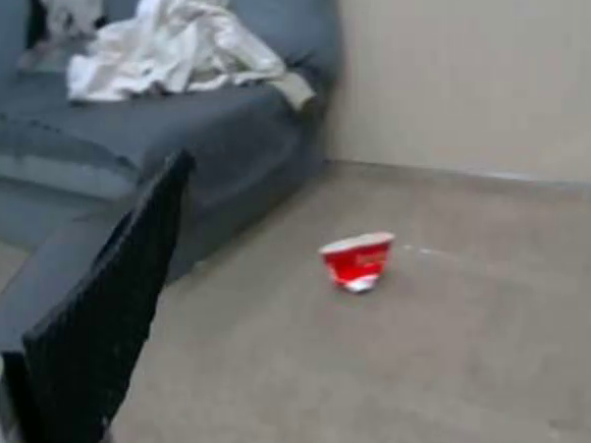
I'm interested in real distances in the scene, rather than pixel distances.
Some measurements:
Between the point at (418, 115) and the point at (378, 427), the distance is 0.93 m.
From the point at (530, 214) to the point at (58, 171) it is 1.17 m.
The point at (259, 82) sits 1.43 m from the camera.
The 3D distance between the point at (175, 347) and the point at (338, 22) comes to 0.93 m.
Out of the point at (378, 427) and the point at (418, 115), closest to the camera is the point at (378, 427).
